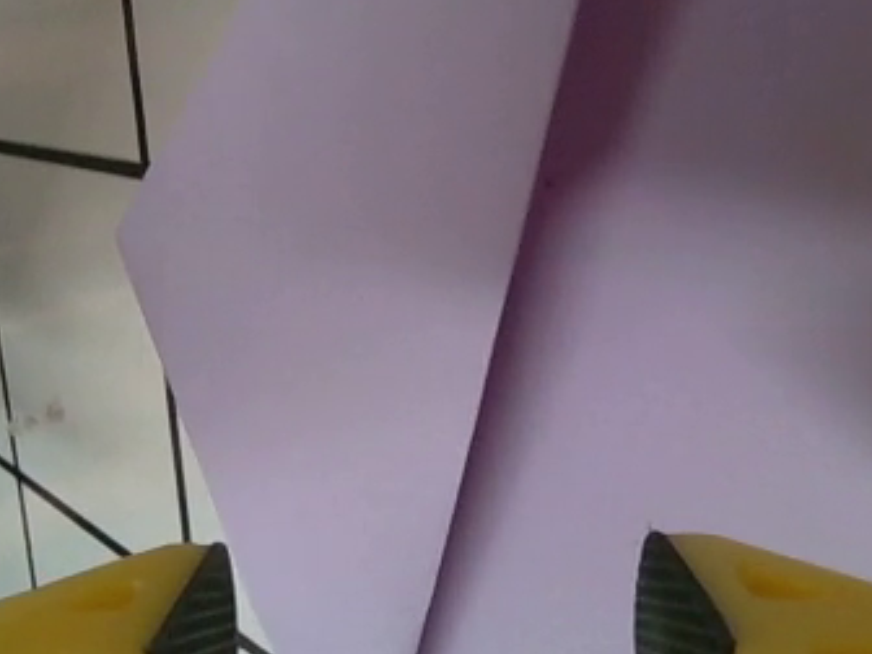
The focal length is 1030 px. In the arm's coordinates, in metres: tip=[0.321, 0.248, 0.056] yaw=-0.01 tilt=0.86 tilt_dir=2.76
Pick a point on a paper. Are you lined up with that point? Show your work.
Paper: pixel (689, 312)
Spot straight below the gripper: (710, 448)
Offset right in the image ≈ -0.003 m
Offset up in the image ≈ 0.016 m
Image right, in the arm's axes = (cos(yaw), sin(yaw)) = (cos(-0.01), sin(-0.01)) = (1.000, -0.010)
Image up, in the arm's axes = (-sin(yaw), cos(yaw)) = (0.010, 1.000)
Move = offset right × image right + offset up × image up = -0.003 × (1.000, -0.010) + 0.016 × (0.010, 1.000) = (-0.003, 0.016) m
Goal = tip + move = (0.321, 0.248) + (-0.003, 0.016) = (0.318, 0.264) m
Distance to move = √((-0.003)² + 0.016²) = 0.016 m
Lined up (within 0.02 m)? 0.016 < 0.02, so yes
